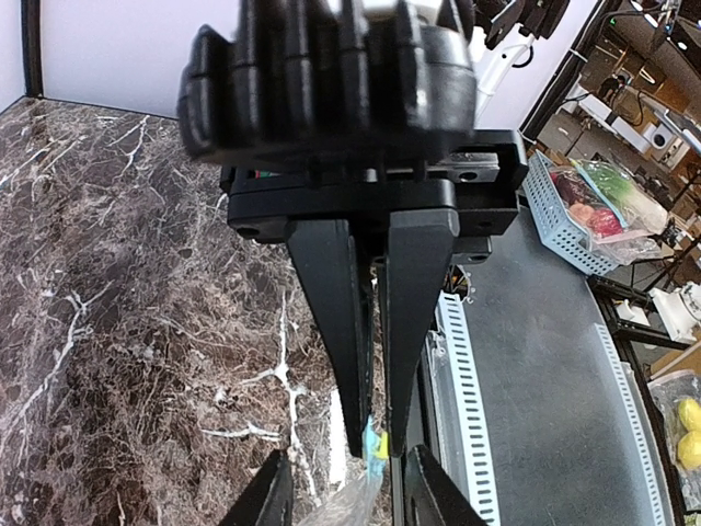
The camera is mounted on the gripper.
What's the distance from my viewpoint to pixel (100, 181)? Report lengths in cm. Tell me briefly.
Measured from the camera, pixel (100, 181) is 43.5 cm away.

Is pixel (115, 75) farther from the camera than pixel (61, 272)?
yes

Checking: how far is pixel (634, 358) from my camera right now? Report lengths in cm. Tell me briefly.
Along the camera's viewing axis, pixel (634, 358) is 58.0 cm out.

How far away does pixel (168, 194) sit from the point where this was shot? Report lengths in cm. Tell me briefly.
The depth of pixel (168, 194) is 46.1 cm.

